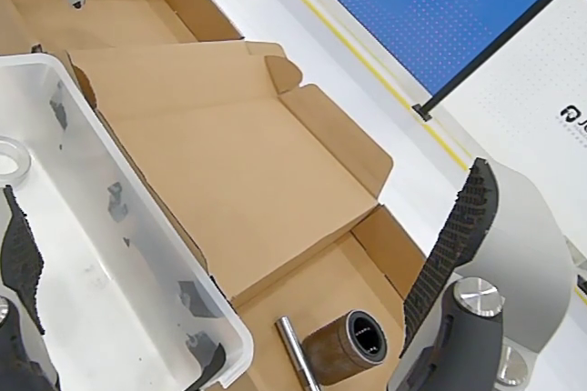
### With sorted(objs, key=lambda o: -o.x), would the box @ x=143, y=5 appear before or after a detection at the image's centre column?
After.

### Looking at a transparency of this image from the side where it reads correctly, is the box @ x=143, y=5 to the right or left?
Left.

